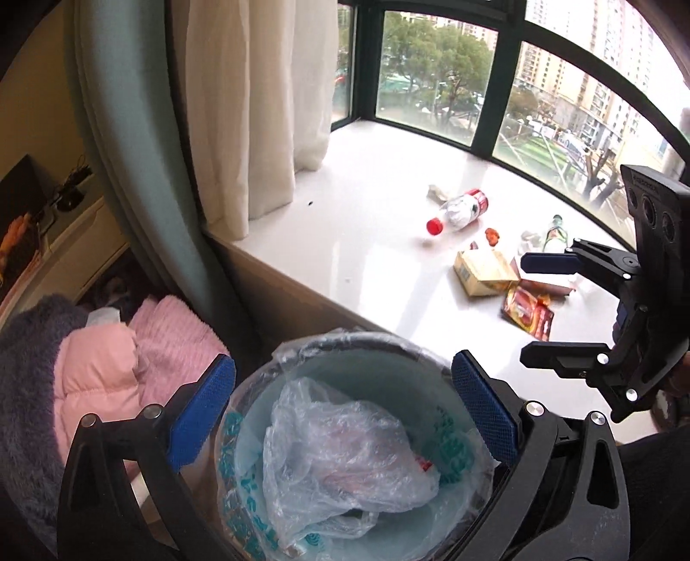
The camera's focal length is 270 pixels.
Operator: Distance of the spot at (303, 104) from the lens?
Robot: 468 millimetres
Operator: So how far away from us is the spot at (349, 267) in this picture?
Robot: 439 millimetres
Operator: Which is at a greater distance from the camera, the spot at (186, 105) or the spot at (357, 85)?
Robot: the spot at (357, 85)
